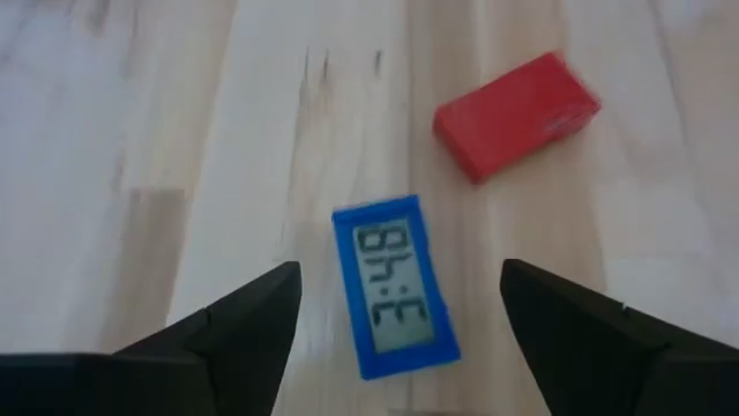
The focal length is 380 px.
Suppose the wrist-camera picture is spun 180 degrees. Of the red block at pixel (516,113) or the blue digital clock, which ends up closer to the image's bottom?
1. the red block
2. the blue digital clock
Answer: 1
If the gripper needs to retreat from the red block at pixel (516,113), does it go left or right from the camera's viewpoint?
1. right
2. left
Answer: 2
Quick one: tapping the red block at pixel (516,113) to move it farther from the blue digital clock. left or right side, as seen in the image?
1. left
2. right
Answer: 1
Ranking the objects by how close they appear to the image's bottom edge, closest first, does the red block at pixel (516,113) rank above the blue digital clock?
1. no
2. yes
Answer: 1
